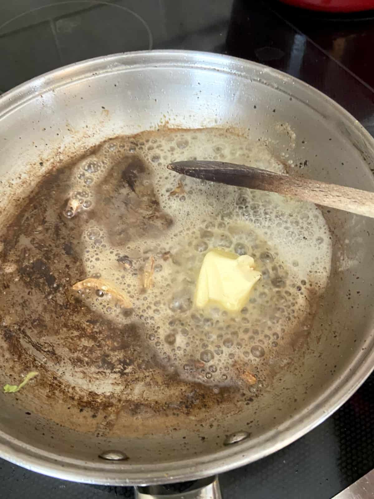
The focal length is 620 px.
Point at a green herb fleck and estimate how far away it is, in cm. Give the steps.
Position in the image: (24, 383)
Edge pixels: (5, 392), (37, 372)
Apparent size = sqrt((37 - 5)^2 + (392 - 372)^2) = 38 px
Actual size ≈ 2.2 cm
Distance = focal length * actual size / apparent size = 620 * 2.2 / 38 = 35.9 cm
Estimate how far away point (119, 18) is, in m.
0.526
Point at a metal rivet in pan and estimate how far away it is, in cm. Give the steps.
Position in the image: (113, 455)
Edge pixels: (98, 454), (128, 456)
Apparent size = sqrt((128 - 98)^2 + (456 - 454)^2) = 30 px
Actual size ≈ 1.5 cm
Distance = focal length * actual size / apparent size = 620 * 1.5 / 30 = 31.0 cm
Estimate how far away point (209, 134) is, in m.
0.459
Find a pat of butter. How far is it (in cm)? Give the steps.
Position in the image: (225, 280)
Edge pixels: (195, 302), (253, 260)
Apparent size = sqrt((253 - 195)^2 + (302 - 260)^2) = 72 px
Actual size ≈ 4.4 cm
Distance = focal length * actual size / apparent size = 620 * 4.4 / 72 = 37.9 cm
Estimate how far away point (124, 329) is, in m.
0.391
